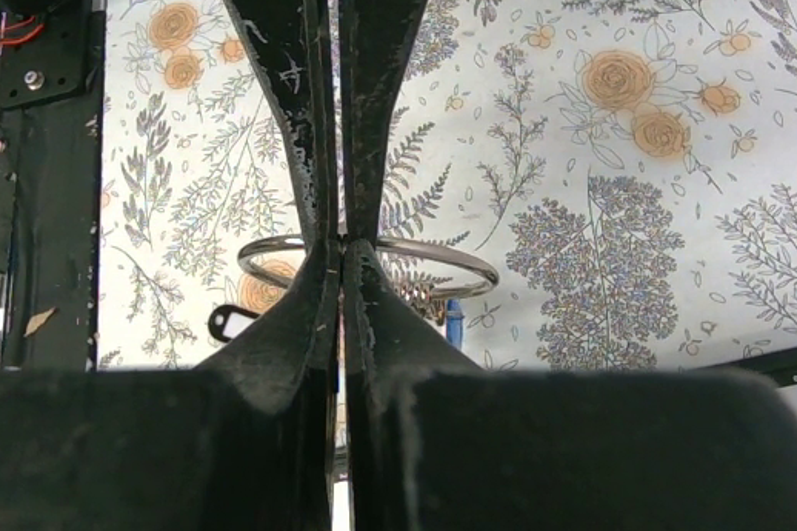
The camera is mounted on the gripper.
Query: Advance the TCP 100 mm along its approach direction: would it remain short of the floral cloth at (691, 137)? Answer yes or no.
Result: yes
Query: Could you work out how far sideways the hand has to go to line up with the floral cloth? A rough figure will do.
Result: right 191 mm
